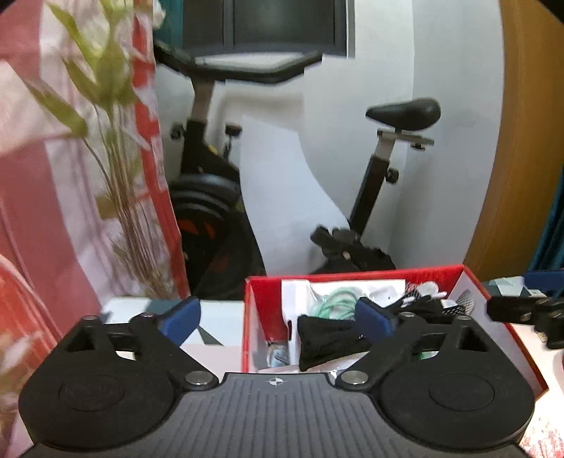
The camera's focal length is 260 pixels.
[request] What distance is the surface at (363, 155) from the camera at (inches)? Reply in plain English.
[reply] Seen from the camera, the surface at (363, 155) lies at a depth of 40.6 inches.
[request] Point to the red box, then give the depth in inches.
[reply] (352, 277), 11.9 inches
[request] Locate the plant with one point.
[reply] (116, 141)
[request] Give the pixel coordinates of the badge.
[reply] I don't see the badge anywhere in the frame.
